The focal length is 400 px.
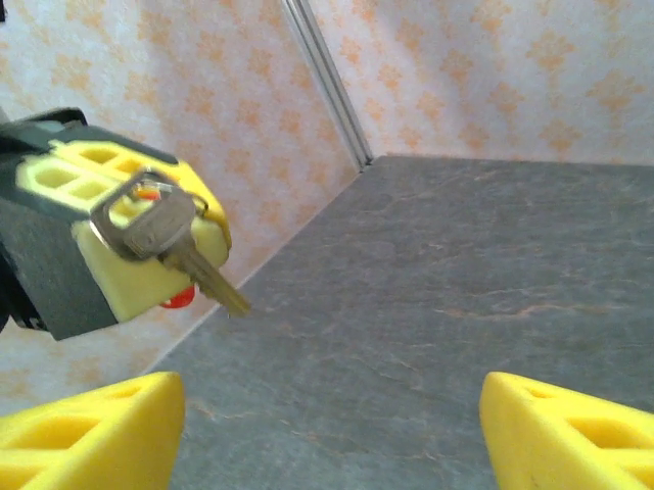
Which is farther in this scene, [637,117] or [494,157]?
[494,157]

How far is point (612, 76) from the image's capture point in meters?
0.49

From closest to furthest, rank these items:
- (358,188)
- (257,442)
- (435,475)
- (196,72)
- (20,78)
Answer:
(435,475) → (257,442) → (20,78) → (196,72) → (358,188)

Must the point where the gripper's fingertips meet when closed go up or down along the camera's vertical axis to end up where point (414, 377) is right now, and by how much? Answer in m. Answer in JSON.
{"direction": "down", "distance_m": 0.109}

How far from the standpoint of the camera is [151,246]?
11.3cm

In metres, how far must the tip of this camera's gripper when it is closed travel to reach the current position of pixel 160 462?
0.04

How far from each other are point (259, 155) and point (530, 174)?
1.581 ft

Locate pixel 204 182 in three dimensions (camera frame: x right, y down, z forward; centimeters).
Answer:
(-22.9, -10.8, 72.3)

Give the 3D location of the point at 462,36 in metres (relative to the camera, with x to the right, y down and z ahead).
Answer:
(0.195, -0.305, 0.587)

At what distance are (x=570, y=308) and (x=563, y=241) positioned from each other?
0.10m

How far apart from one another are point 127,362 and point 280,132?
1.682 feet

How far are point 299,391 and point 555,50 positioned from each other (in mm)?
539

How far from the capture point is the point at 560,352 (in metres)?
0.38

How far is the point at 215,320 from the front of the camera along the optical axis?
0.67 meters

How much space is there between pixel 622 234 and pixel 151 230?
1.659ft

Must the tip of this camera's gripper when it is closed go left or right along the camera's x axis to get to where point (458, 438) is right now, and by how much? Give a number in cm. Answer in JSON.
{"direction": "right", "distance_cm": 11.4}

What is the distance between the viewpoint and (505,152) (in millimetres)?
663

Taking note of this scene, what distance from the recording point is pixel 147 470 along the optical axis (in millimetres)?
77

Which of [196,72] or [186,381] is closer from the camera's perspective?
[186,381]

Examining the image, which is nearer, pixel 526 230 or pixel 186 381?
pixel 526 230

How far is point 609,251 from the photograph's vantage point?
0.44m

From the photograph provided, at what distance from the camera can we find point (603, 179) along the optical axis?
0.53 metres

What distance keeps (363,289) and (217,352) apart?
0.24 meters

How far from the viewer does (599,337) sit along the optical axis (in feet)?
1.21

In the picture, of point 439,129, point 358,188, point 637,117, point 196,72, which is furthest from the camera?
point 358,188

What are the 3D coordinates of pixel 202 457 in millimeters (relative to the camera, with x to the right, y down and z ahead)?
(-149, 252, 461)

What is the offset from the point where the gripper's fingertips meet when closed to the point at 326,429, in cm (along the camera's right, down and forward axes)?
(-0.5, 16.3, 32.7)
